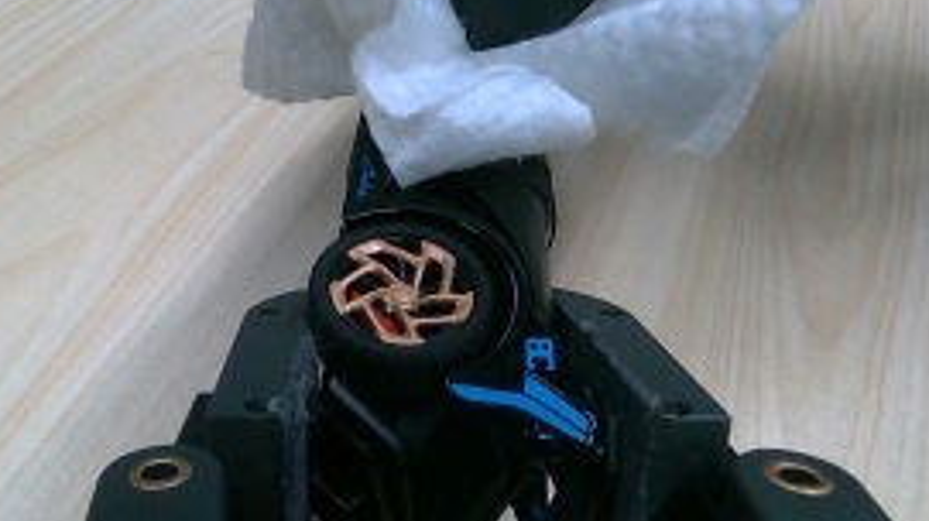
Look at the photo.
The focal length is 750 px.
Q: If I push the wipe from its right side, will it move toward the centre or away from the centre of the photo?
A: toward the centre
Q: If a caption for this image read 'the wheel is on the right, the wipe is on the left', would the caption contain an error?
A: yes
